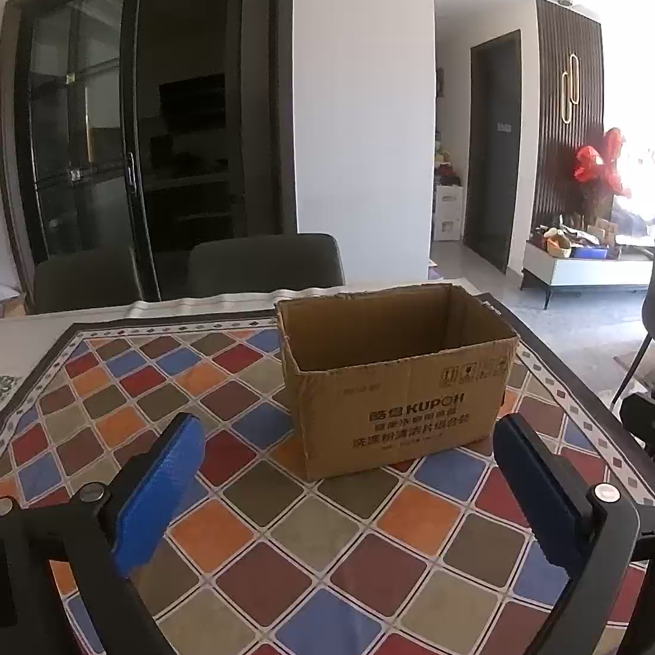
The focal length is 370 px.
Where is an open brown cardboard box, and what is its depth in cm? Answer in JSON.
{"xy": [401, 404], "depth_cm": 33.9}
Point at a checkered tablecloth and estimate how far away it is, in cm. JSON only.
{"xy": [294, 541], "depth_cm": 30.1}
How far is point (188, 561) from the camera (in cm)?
26.8
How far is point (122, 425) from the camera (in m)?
0.427
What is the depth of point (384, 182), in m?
1.489
